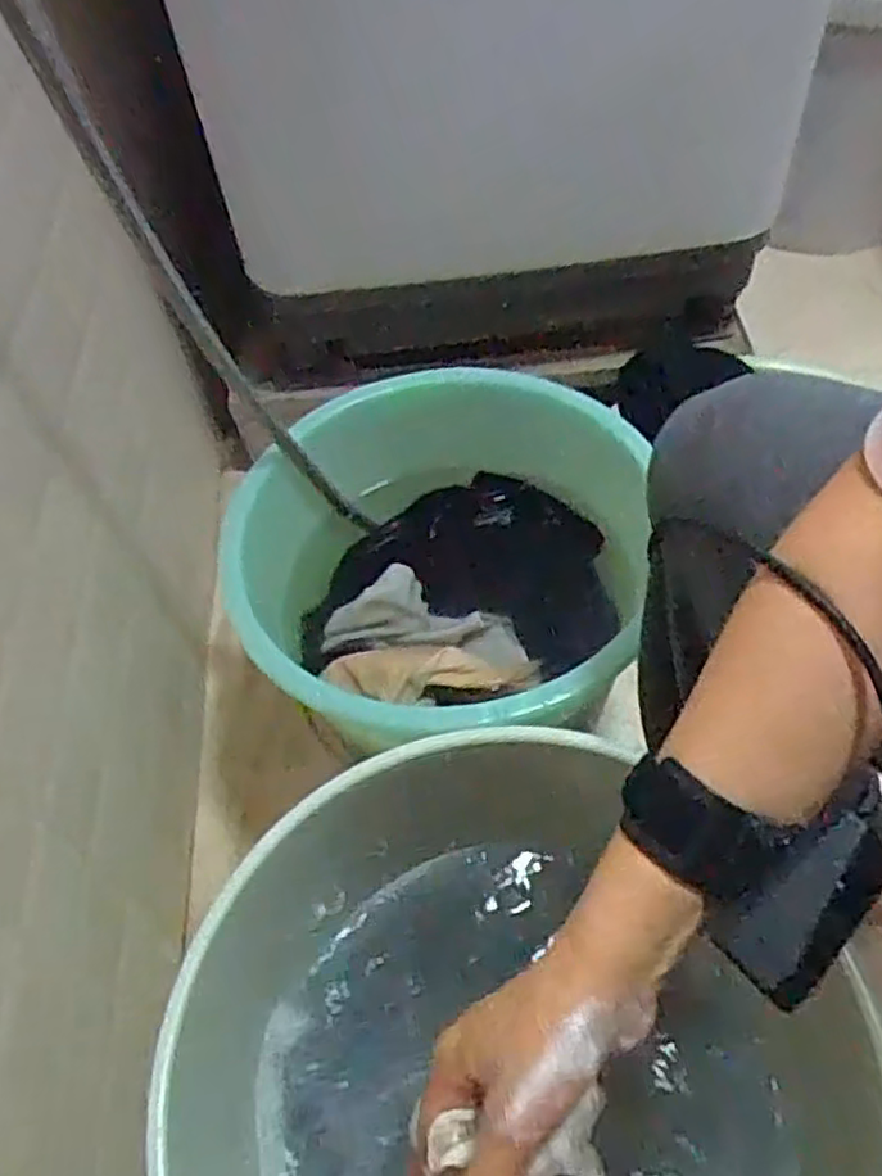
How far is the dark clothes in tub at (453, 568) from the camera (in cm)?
78.3
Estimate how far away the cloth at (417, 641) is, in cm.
71.3
